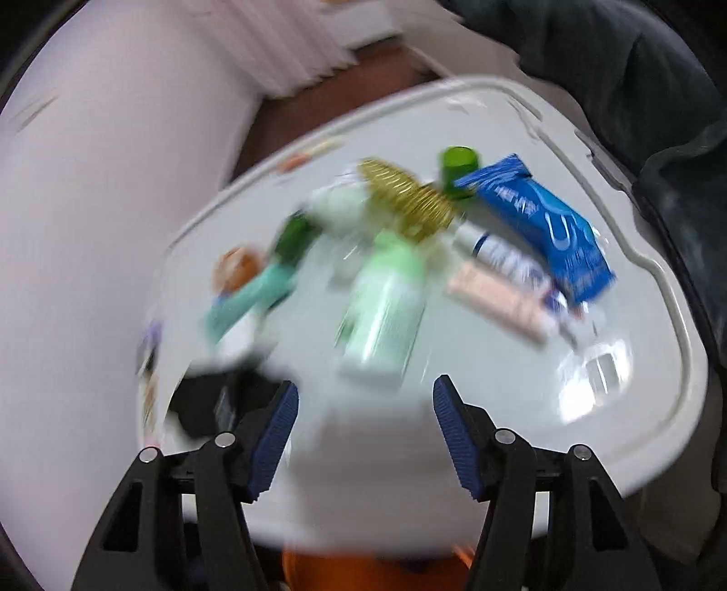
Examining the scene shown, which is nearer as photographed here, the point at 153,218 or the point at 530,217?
the point at 530,217

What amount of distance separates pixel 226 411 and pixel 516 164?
278mm

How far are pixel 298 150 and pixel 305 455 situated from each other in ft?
1.12

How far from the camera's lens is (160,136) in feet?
2.12

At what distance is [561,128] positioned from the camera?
0.17m

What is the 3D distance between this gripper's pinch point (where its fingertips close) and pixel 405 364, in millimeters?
58

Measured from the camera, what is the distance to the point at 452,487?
0.14m

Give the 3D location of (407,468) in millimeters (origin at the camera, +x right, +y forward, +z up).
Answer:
(26, 159, -98)

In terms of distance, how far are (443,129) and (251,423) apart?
30.0 cm

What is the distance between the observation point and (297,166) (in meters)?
0.31

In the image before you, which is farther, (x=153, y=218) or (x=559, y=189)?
(x=153, y=218)

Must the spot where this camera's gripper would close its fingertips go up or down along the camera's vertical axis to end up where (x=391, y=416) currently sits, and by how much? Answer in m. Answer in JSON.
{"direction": "down", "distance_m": 0.030}

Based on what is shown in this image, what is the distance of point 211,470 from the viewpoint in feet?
0.19

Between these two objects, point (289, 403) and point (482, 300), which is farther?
point (482, 300)

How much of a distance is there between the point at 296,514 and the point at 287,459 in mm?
48

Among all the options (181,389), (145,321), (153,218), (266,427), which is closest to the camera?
(266,427)

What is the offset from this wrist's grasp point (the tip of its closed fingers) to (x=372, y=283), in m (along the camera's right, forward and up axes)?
(0.002, 0.032, 0.055)

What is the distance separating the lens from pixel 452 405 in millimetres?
92

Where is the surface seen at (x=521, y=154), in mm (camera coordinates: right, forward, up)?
(140, 193, 145)

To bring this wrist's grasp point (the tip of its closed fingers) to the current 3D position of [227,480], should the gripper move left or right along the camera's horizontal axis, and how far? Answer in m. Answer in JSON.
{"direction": "left", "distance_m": 0.036}

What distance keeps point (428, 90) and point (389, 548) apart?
1.509ft

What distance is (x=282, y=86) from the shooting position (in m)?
1.25

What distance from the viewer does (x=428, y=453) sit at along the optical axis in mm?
158

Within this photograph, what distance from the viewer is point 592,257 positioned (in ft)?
0.43

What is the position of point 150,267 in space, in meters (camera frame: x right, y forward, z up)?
(-0.614, 0.611, 0.136)

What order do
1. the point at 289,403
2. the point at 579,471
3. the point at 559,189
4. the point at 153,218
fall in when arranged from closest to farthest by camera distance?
1. the point at 579,471
2. the point at 289,403
3. the point at 559,189
4. the point at 153,218

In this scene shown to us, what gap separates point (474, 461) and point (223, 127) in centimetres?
152.8
